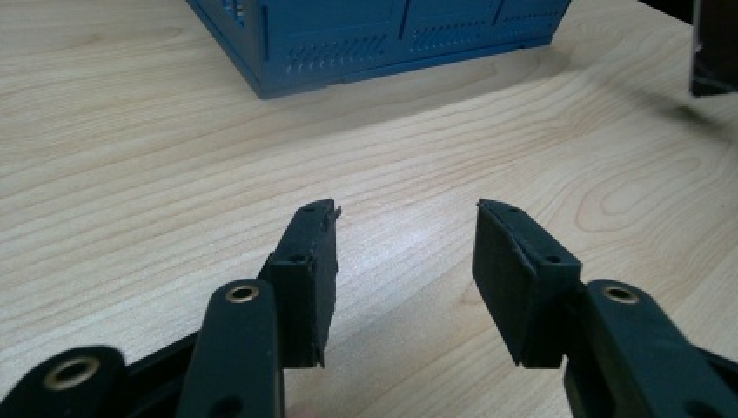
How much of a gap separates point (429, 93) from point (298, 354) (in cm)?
18.4

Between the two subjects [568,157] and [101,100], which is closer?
[101,100]

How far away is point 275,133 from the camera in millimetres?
177

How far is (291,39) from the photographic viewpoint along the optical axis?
0.175 metres

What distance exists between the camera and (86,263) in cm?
12.0

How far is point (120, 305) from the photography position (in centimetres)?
11.4

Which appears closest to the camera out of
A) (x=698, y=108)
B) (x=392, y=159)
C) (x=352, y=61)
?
(x=392, y=159)

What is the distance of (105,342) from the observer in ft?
0.349

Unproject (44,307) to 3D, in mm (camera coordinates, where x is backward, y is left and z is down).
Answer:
(-109, 95, 29)

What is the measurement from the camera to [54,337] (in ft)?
0.345

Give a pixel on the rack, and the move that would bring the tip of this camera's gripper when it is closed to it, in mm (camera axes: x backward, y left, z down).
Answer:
(375, 33), offset (-88, 7, -100)

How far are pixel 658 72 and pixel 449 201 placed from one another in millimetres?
272

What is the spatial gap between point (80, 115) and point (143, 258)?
8.4cm

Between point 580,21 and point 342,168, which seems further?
point 580,21

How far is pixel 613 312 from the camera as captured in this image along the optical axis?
0.061 m

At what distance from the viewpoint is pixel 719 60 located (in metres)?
0.220

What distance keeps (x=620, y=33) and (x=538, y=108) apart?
0.206m

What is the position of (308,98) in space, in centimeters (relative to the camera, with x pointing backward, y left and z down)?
(-19.9, 3.1, -5.8)
